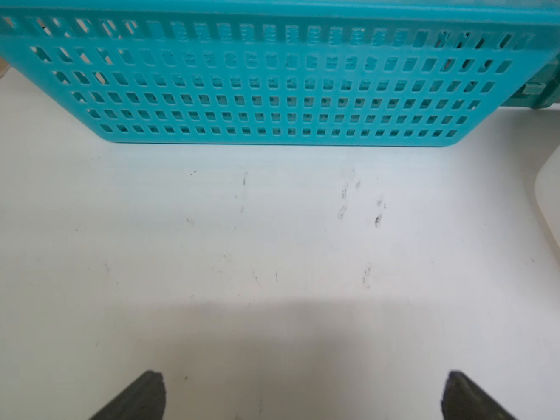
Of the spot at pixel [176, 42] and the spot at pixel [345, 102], the spot at pixel [345, 102] is lower.
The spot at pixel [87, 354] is 0.0 cm above the table.
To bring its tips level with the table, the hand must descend 4.9 cm.
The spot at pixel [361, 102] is 4.2 cm above the table.
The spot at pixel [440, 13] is 10.2 cm above the table.
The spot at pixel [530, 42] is 8.6 cm above the table.
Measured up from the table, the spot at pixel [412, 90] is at 5.5 cm.
